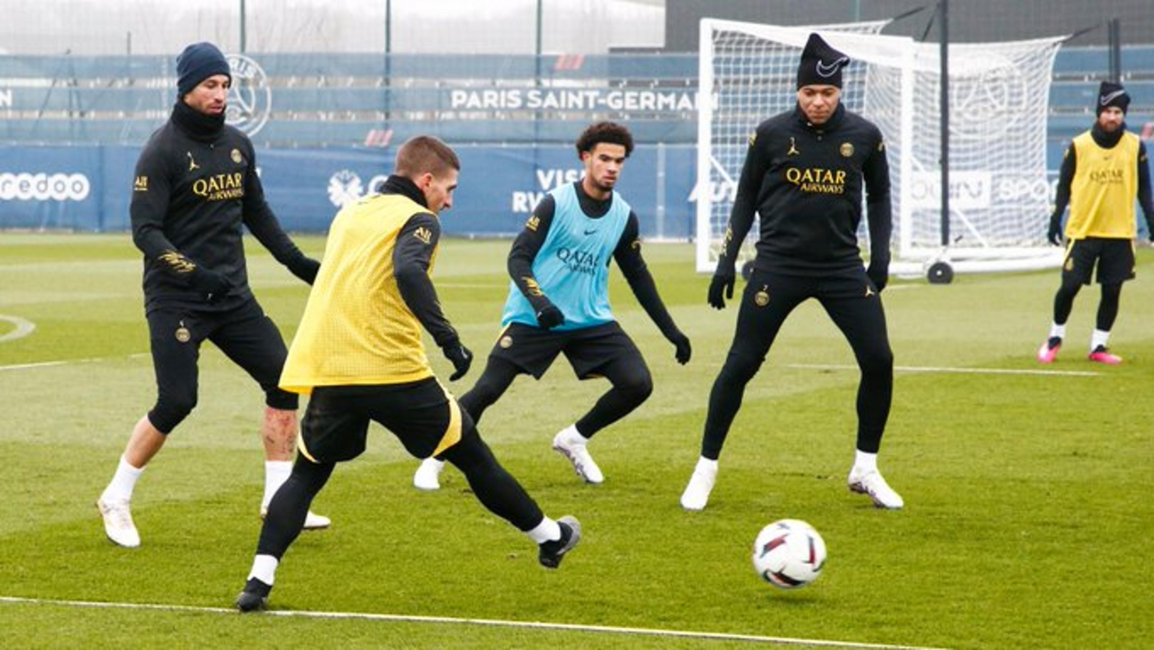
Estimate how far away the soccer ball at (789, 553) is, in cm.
1431.2
